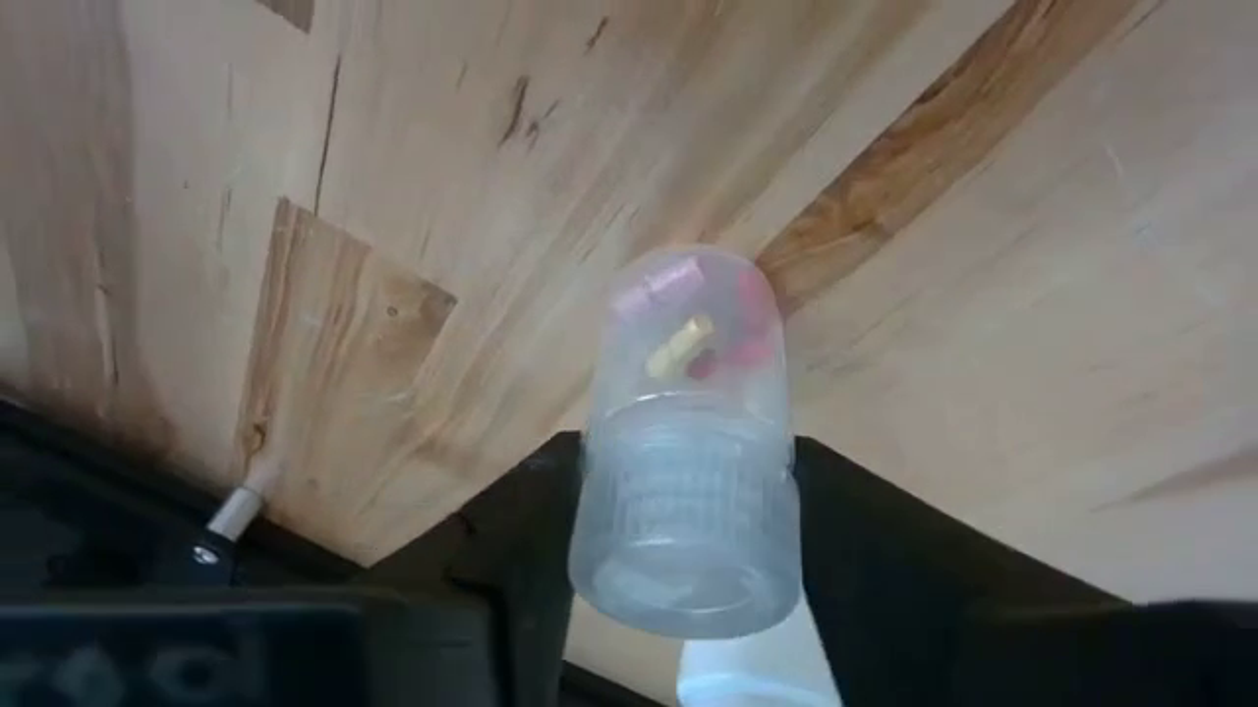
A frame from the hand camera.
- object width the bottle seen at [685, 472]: 1.3 in
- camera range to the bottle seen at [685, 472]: 3.5 in
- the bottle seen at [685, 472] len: 2.7 in
